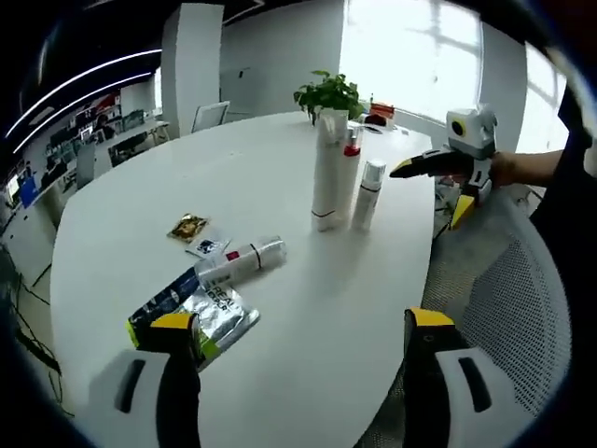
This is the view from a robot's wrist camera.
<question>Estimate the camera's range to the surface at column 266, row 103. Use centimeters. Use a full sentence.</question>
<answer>In camera coordinates, the surface at column 266, row 103 has a depth of 264.4 centimetres.</answer>
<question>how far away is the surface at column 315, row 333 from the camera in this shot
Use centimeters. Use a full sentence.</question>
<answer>The surface at column 315, row 333 is at a depth of 19.3 centimetres.</answer>
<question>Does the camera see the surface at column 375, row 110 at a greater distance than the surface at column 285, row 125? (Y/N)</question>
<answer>Y</answer>
